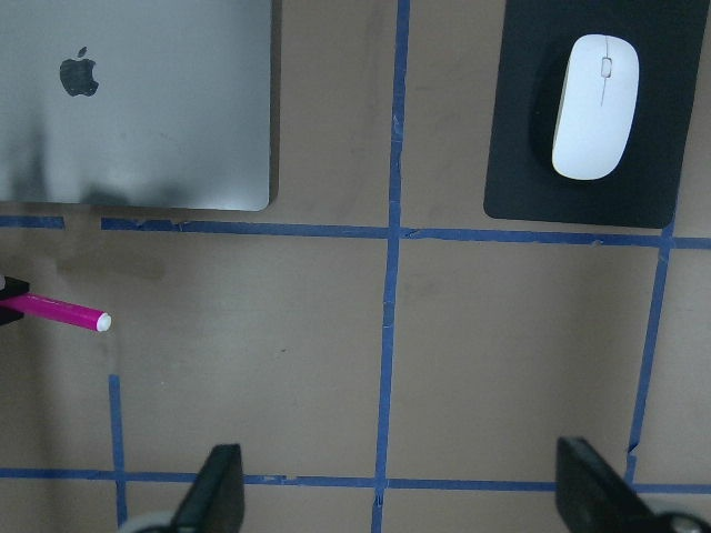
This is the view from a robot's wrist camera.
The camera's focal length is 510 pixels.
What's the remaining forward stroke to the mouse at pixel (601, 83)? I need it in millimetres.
255 millimetres along the approach axis.

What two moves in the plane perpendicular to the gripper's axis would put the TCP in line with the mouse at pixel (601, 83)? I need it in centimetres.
It's 17.7 centimetres to the right and 17.8 centimetres up in the gripper's frame.

